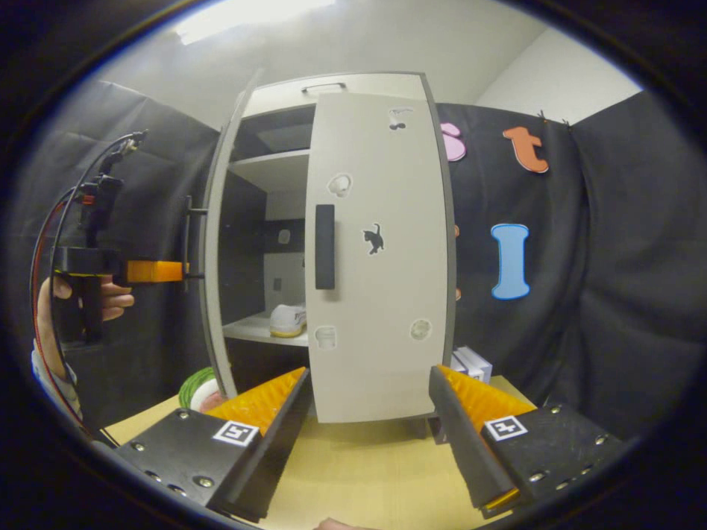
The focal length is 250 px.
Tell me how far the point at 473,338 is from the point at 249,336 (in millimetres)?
784

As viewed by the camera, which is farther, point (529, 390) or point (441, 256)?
point (529, 390)

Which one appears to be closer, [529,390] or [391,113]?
[391,113]

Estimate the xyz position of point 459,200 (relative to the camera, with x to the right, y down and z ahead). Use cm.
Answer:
(39.3, -27.9, 79.8)

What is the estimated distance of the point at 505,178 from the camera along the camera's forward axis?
75.2 centimetres

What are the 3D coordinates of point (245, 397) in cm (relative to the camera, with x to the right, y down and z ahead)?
(-5.8, 7.7, 9.7)

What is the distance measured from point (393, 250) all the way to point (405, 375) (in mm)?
263

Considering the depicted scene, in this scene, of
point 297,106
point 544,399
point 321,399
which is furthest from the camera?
point 544,399

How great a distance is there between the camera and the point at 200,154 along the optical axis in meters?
0.675

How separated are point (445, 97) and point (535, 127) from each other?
0.469 m

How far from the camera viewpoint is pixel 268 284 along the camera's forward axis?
2.499 feet

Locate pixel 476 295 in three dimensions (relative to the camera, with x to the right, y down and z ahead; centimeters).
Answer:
(45.8, 12.8, 79.5)

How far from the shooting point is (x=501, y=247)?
77.0cm

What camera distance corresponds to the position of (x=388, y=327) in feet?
1.293

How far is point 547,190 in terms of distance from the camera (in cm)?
70.3

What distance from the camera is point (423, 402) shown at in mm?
389

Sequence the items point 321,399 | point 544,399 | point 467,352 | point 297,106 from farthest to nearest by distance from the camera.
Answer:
point 544,399 > point 467,352 > point 297,106 > point 321,399

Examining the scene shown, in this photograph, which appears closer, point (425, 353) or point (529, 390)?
point (425, 353)

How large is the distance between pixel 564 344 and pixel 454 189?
3.063 ft

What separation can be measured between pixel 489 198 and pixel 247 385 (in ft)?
3.510

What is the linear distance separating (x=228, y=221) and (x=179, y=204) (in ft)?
1.243

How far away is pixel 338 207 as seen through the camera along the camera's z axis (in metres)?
0.391

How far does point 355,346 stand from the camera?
387 mm
